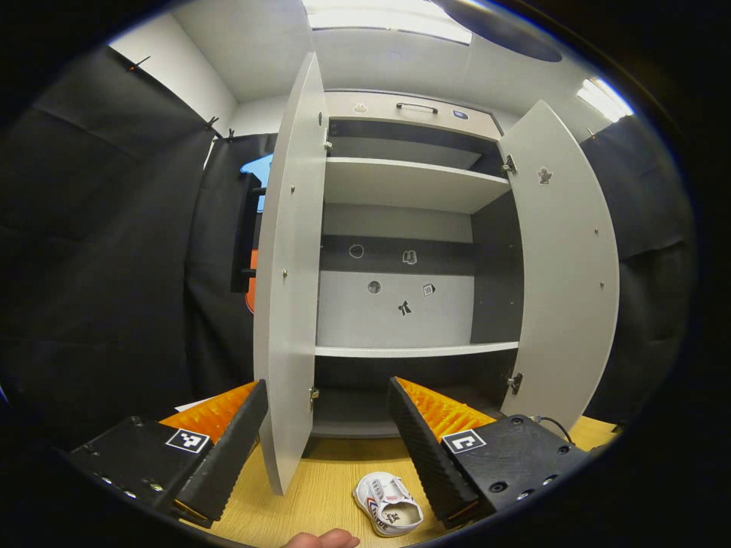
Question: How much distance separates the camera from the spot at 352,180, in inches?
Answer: 25.4 inches or so.

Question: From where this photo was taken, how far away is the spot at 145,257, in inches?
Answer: Close to 24.1 inches.

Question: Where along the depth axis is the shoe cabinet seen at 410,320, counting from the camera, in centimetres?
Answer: 79.9 centimetres.

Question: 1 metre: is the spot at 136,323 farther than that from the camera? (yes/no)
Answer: No

